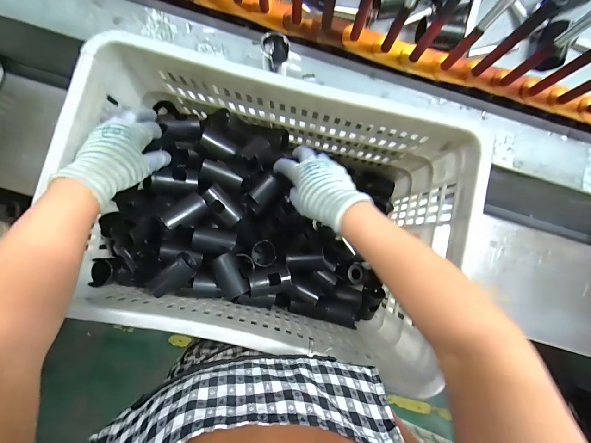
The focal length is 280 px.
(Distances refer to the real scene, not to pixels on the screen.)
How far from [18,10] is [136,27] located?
19.0cm

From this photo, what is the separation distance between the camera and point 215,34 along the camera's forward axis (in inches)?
18.61

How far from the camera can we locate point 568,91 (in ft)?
1.427

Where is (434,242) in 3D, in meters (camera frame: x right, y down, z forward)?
(0.209, 0.032, 0.426)

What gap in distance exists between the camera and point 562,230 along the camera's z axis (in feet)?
2.038

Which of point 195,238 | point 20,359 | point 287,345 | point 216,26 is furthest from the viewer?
point 216,26

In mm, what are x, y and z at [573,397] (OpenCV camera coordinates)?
(1113, 706, 1133)

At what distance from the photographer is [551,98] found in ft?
1.485

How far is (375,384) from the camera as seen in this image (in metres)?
0.263

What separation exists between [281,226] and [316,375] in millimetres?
257

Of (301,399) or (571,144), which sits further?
(571,144)

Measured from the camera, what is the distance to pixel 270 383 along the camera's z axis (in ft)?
0.765

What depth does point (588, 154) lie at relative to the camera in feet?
1.536

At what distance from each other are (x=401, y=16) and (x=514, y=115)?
25.3 cm

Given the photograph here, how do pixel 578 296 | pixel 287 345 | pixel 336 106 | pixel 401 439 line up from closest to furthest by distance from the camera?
pixel 401 439 → pixel 287 345 → pixel 336 106 → pixel 578 296

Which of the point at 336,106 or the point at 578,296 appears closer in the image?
the point at 336,106

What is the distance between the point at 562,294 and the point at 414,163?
528mm

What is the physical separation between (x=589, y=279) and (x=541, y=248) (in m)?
0.126

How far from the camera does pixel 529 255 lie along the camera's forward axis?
0.638 metres

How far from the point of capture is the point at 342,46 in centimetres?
45.0

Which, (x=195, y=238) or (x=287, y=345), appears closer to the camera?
(x=287, y=345)

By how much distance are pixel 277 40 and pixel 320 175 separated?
0.211 m

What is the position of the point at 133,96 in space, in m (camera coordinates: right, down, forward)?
(-0.251, -0.193, 0.440)
